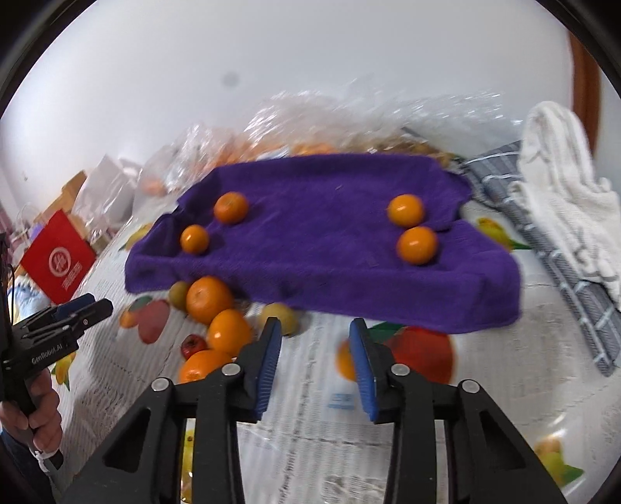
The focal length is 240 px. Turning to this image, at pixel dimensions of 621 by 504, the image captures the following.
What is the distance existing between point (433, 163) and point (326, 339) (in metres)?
0.246

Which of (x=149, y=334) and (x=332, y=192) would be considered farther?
(x=332, y=192)

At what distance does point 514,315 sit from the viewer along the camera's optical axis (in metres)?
0.137

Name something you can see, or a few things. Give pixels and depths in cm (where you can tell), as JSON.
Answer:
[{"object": "white cloth", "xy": [559, 163]}, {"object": "purple towel", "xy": [326, 240], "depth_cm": 22.7}, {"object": "yellow-green fruit", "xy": [283, 316]}, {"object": "small red fruit", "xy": [193, 346], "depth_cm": 15.3}, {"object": "grey checked cloth", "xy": [543, 248]}]

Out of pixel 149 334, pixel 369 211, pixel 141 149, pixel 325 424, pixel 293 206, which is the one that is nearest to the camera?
pixel 325 424

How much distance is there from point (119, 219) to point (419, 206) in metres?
0.650

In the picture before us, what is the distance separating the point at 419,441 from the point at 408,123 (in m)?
0.323

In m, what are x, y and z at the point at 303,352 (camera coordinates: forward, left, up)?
(0.160, 0.008, -0.062)

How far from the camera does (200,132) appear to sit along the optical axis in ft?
1.167

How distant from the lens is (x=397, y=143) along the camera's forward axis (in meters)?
0.306

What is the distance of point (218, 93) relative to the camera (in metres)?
0.364

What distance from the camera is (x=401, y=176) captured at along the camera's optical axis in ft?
0.907

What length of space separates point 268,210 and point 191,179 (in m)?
0.191

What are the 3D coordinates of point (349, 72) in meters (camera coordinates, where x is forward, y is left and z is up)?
(0.308, -0.058, 0.327)

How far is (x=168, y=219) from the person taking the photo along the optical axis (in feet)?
0.829

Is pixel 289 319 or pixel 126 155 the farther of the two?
pixel 126 155

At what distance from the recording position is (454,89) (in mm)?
269

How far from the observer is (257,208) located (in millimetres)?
287
